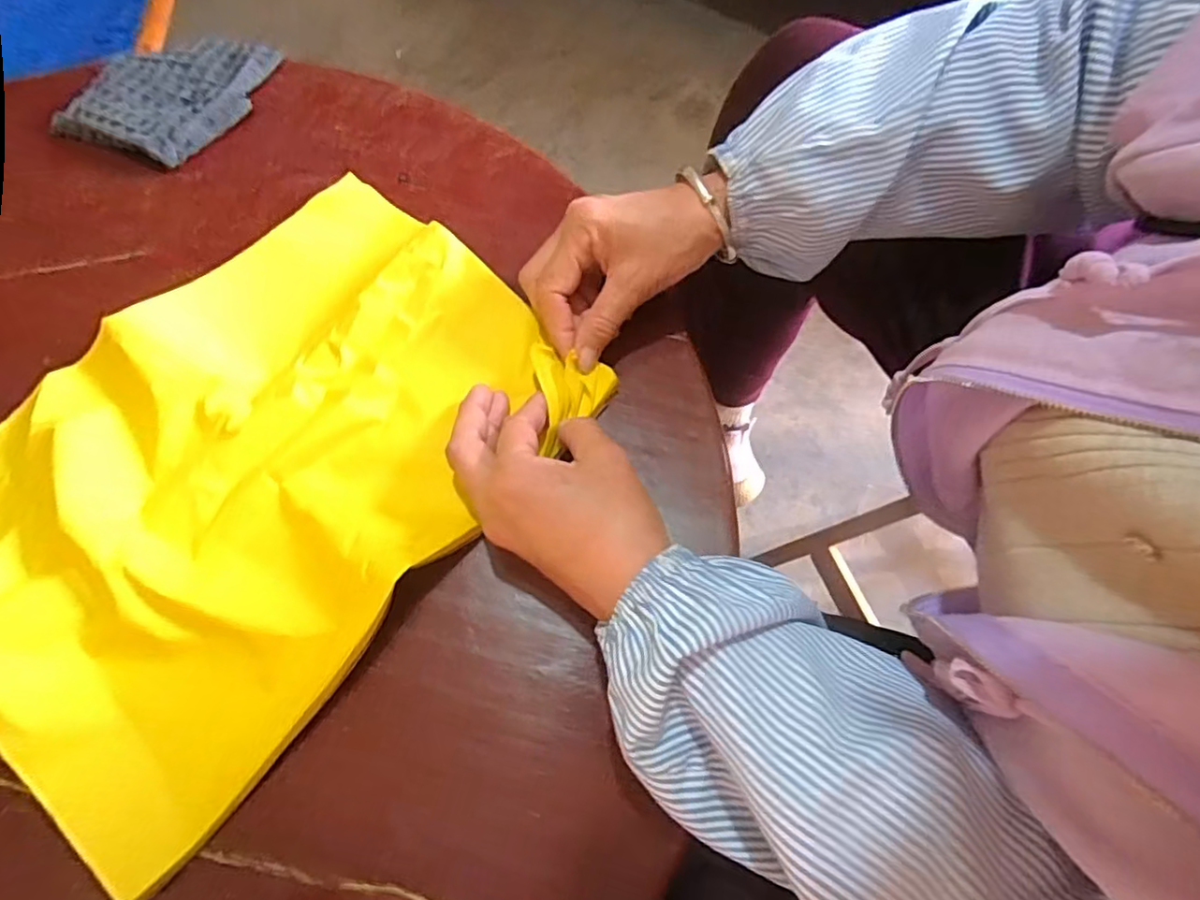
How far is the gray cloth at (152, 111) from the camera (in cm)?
47.0
